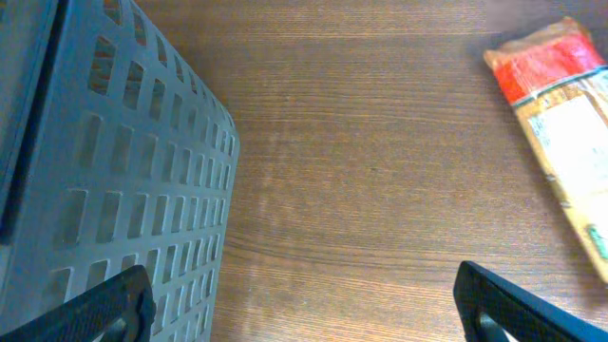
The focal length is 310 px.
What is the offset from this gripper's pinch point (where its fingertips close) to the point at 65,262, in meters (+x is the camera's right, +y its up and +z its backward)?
(-0.107, -0.007, -0.042)

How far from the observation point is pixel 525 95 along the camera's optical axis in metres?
0.30

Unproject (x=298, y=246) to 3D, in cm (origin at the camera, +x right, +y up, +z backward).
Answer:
(-0.8, -8.5, -35.4)

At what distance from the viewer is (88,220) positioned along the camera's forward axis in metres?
0.15

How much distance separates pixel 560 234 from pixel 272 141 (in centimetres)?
32.0

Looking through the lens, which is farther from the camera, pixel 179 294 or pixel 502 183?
pixel 502 183

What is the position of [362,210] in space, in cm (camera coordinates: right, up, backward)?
(6.4, -4.3, -34.6)

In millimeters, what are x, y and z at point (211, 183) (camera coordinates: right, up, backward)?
(-92, -12, -301)

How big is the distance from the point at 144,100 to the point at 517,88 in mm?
336

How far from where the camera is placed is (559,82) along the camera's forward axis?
292 mm

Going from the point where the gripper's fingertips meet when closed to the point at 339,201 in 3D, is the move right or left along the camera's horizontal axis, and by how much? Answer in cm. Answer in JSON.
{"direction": "right", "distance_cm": 4.0}

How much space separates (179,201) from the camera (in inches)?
9.29

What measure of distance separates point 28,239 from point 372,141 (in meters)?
0.31

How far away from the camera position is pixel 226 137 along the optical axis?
33.4 centimetres

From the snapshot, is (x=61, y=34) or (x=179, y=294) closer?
(x=61, y=34)

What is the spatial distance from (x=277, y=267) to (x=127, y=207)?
0.695 feet

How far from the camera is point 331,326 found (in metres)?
0.34

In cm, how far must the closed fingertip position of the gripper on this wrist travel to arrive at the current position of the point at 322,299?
26.9

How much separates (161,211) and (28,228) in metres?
0.10

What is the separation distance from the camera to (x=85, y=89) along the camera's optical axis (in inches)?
5.44

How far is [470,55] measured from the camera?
34.7 centimetres

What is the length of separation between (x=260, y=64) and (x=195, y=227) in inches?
8.98

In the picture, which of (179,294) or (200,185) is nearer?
(179,294)

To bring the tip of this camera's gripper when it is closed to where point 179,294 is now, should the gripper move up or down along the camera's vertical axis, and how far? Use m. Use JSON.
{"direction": "down", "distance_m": 0.067}

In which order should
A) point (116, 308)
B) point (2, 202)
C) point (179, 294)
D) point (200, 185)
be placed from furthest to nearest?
point (200, 185) → point (179, 294) → point (2, 202) → point (116, 308)

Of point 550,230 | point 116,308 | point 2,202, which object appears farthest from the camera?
point 550,230

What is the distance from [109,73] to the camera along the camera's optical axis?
15.4 cm
